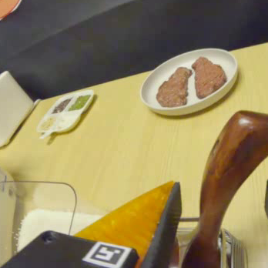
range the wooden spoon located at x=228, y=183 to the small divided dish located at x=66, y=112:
59 centimeters.
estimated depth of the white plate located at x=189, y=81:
50 centimeters.
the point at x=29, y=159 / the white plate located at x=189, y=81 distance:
44 centimeters.
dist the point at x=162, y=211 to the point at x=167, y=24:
62 centimeters.
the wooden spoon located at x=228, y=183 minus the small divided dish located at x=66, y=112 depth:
-53 centimeters.
